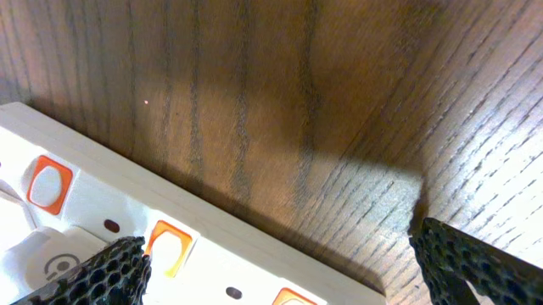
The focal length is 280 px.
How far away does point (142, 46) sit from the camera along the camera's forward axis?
9.3 centimetres

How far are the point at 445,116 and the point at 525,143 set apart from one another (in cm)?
2.2

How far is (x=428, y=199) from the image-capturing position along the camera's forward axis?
9.0 cm

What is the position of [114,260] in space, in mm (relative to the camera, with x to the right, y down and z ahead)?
(-46, 33, 81)

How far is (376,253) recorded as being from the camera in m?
0.11

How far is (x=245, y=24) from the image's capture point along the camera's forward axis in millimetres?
81

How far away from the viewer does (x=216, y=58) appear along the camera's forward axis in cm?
8.8

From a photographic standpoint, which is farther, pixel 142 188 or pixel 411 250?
pixel 142 188

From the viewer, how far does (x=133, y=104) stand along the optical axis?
0.10m

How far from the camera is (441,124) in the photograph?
79mm

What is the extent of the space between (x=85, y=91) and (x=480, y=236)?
154mm

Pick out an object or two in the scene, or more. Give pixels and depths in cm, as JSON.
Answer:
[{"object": "socket", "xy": [102, 195], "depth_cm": 10.4}]

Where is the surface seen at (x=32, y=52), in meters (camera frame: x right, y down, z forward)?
(-0.093, -0.039, 0.107)

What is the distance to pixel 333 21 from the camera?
7.4 centimetres

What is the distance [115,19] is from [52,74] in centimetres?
4.2

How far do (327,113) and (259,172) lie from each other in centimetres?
3.4

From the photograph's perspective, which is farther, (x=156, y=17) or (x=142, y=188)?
(x=142, y=188)
